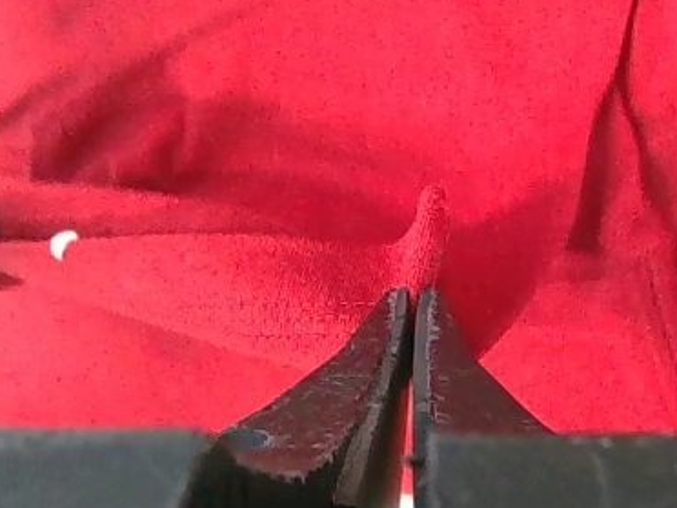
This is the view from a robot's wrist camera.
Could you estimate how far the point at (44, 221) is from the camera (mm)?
I'd say 216 millimeters.
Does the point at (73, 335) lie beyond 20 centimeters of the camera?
Yep.
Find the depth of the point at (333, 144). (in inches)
About 8.4 inches.
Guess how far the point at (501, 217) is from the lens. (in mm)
I'd estimate 186 millimeters.
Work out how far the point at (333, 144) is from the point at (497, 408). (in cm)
Looks like 13.9 centimeters.
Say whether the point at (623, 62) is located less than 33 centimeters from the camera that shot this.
Yep.
